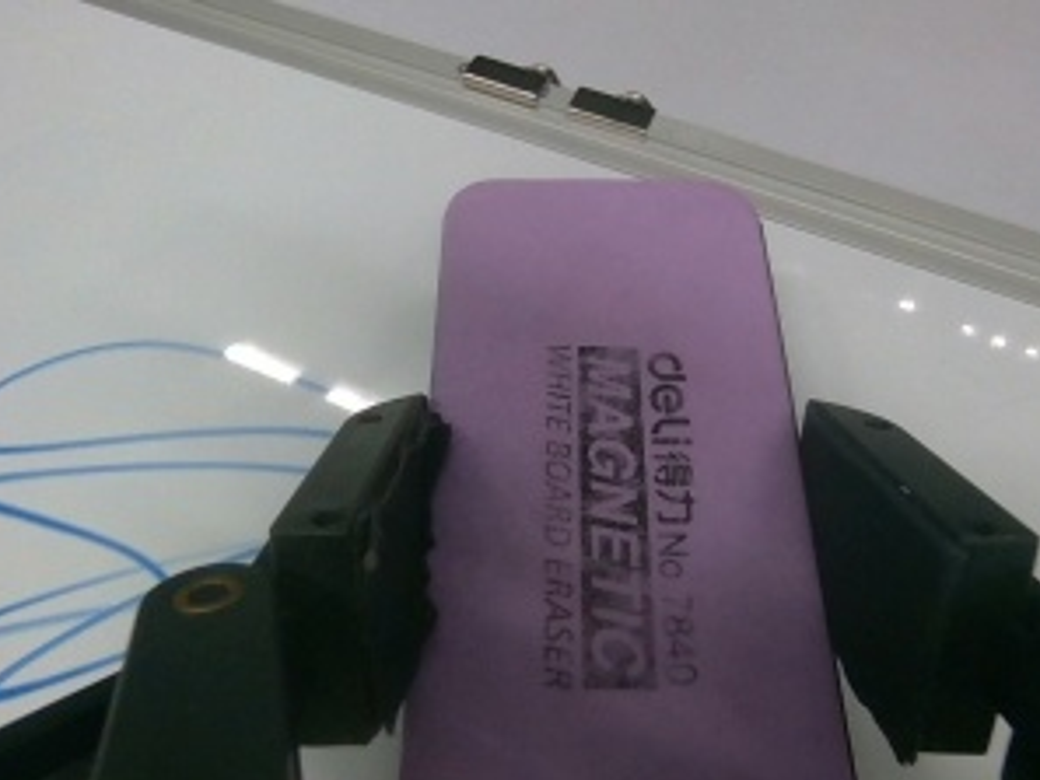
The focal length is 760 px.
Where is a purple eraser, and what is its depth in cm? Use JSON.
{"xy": [625, 711], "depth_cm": 7.6}
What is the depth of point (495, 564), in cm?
8.2
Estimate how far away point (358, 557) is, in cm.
6.6
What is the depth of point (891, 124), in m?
0.181
